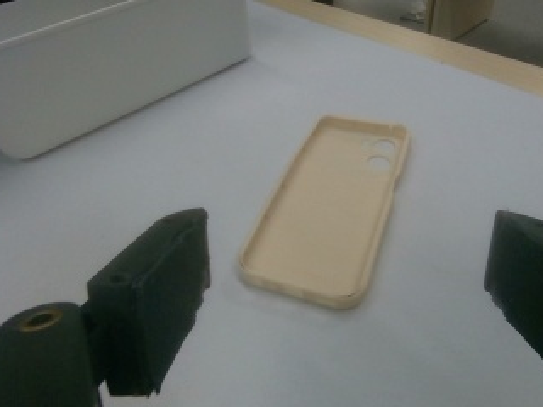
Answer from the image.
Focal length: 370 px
What's the range from the camera to the beige phone case? Give it in meters. Round it.
Around 0.24 meters

How far away does the white bin sit from the point where this was shot? Give it in meters. Round it.
Around 0.30 meters

the beige phone case, width
Give it in meters. Round it.
Around 0.09 meters

dist the beige phone case near (307, 256) to the white bin near (65, 63)? Give it in meters. Round it.
Around 0.26 meters

